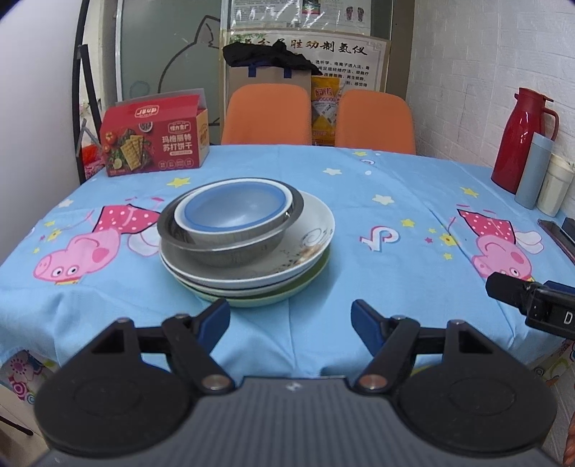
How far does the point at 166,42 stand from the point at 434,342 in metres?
1.777

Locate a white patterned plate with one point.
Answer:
[306, 248]

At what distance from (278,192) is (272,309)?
0.116 m

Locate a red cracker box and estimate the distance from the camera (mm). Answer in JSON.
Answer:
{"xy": [155, 140], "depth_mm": 450}

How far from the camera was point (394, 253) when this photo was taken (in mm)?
303

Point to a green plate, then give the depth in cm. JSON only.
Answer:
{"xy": [286, 294], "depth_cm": 22.2}

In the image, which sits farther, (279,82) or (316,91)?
(316,91)

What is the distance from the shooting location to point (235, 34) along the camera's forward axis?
1.116 meters

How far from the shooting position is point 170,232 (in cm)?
21.6

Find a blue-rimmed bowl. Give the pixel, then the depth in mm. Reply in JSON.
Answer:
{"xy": [235, 212], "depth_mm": 289}

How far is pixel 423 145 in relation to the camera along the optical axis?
3.922 ft

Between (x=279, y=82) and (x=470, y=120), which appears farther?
(x=279, y=82)

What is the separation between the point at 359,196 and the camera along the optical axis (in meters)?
0.423

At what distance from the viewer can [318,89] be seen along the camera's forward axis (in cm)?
125.6

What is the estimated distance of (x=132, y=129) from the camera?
427 mm

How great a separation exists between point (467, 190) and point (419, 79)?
3.353ft

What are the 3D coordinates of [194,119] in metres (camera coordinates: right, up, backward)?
(-0.193, 0.226, -0.442)

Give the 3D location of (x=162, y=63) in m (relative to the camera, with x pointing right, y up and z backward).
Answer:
(-0.796, 1.048, -1.189)

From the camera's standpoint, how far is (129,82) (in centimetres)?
122.2

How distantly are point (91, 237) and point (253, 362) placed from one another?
297mm

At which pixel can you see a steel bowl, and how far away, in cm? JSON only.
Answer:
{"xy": [230, 248], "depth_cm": 19.3}

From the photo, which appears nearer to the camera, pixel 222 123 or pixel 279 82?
pixel 279 82
